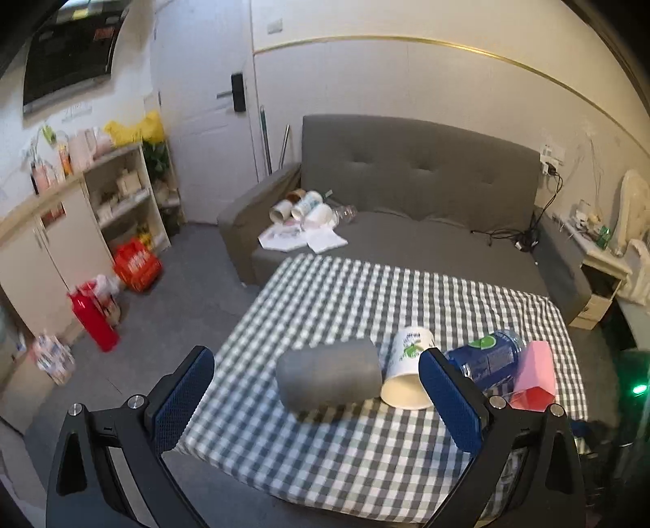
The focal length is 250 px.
The grey cup near (329, 376) appears at a camera distance of 22.6 cm.
In this image, the depth of the surface at (363, 177) is roughly 105.9 cm.
The distance between the lens and the surface at (160, 277) is 133.9 cm.
The surface at (505, 267) lies at a distance from the grey sofa near (406, 195) of about 52.8 cm.
The depth of the surface at (260, 340) is 33.7 cm.
Seen from the camera, the surface at (251, 258) lies at a depth of 93.4 cm.
Out of the blue-labelled bottle near (487, 358) and the surface at (505, 267), the one further from the camera is the surface at (505, 267).
The camera is separated from the white paper cup near (406, 374) by 21.9 cm.
